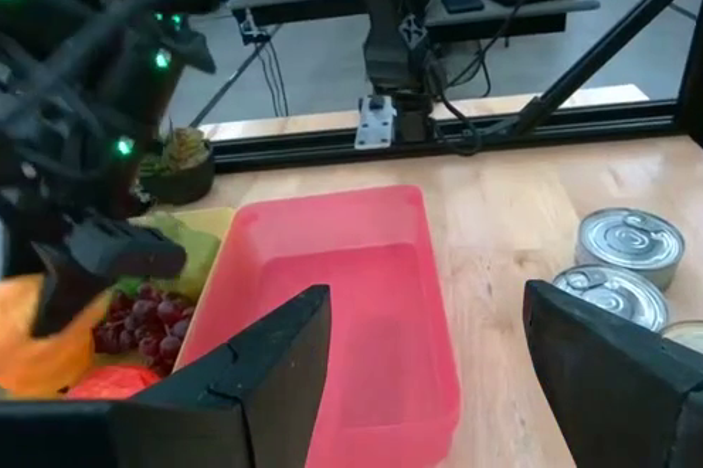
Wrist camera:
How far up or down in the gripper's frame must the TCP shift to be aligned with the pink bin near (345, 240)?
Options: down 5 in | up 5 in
down 5 in

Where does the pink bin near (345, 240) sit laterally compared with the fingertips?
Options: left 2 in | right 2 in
left 2 in

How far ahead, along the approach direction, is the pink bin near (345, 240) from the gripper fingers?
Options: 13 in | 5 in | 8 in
13 in

